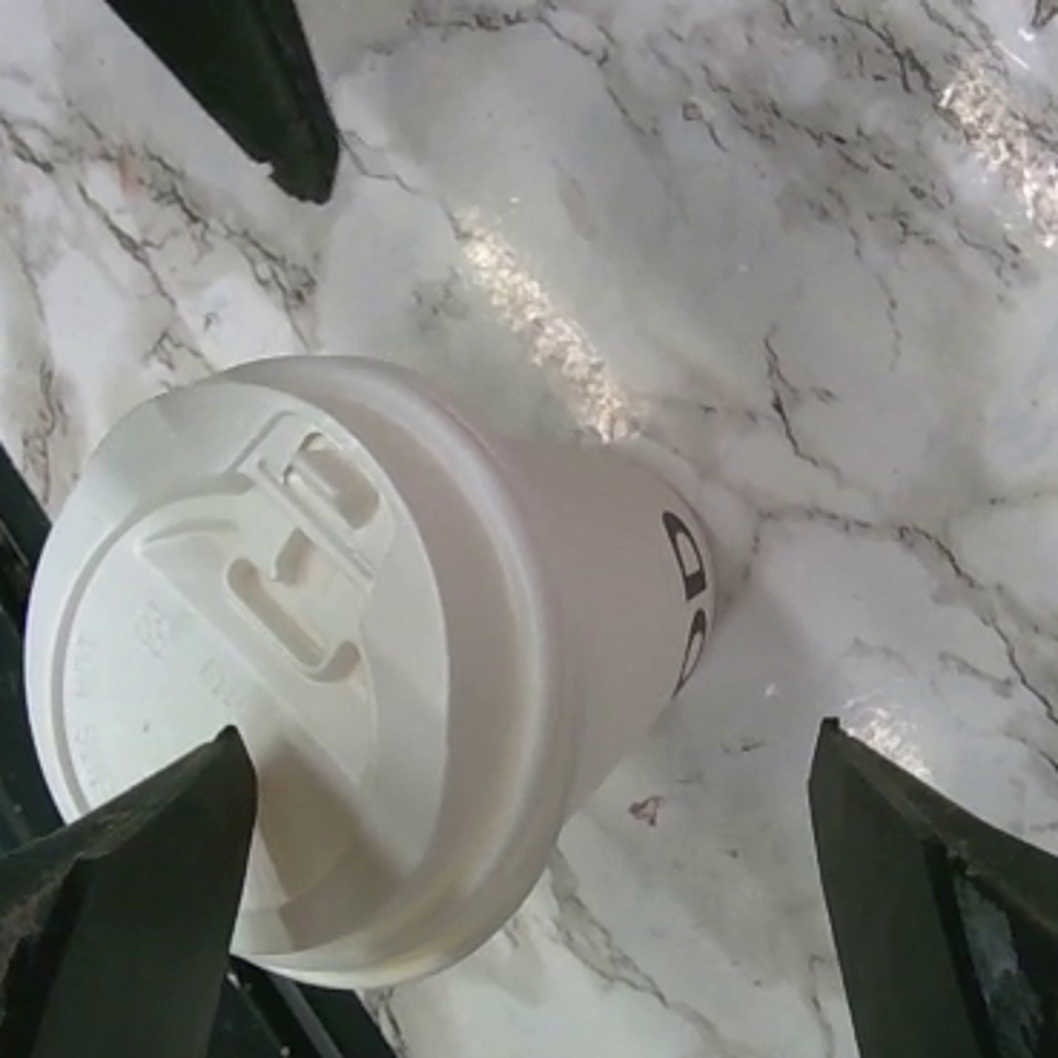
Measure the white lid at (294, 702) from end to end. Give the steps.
Physical span ≈ 8.3 cm
Edges: (243, 369), (337, 981)
Span in pixels = √((337 − 243)² + (981 − 369)²) = 619 px
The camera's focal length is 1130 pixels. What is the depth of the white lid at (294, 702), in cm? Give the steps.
Distance = focal length × physical span / span in pixels = 1130 × 8.3 / 619 = 15.2 cm
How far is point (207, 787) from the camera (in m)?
0.130
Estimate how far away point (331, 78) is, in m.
0.273
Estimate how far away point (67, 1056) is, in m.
0.093
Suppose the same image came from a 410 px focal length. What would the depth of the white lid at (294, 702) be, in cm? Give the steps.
Distance = focal length × physical span / span in pixels = 410 × 8.3 / 619 = 5.5 cm
